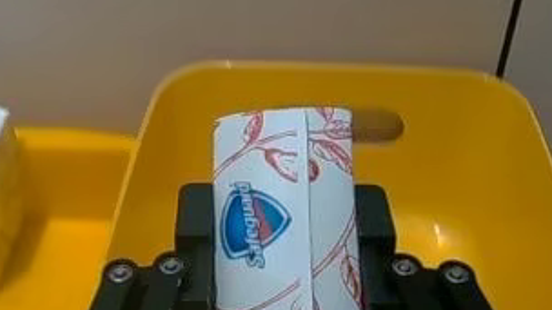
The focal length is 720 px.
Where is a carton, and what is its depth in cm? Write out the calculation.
Location: (282, 249)
Endpoints: (216, 237), (359, 231)
Apparent span = sqrt((359 - 216)**2 + (237 - 231)**2) = 143 px
Physical span ~ 3.1 cm
Distance = focal length * physical span / apparent span = 720 * 3.1 / 143 = 15.6 cm
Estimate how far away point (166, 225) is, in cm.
40.6
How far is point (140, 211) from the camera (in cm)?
35.9
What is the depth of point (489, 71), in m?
0.40
